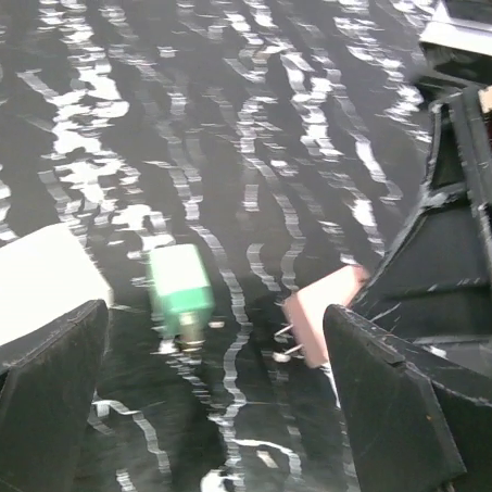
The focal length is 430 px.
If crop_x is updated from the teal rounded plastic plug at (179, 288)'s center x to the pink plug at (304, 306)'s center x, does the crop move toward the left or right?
right

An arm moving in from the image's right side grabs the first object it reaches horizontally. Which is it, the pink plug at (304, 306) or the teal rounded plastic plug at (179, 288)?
the pink plug

